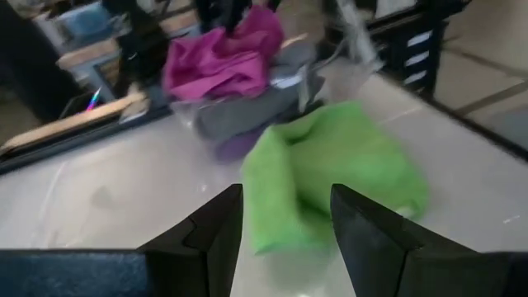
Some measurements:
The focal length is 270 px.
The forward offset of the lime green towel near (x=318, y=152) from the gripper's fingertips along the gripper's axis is 17.1 centimetres.
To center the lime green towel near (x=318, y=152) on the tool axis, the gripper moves 4.5 centimetres right and 4.3 centimetres down.
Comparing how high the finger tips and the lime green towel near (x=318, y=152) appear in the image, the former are lower.
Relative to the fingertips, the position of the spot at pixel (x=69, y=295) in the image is lower.
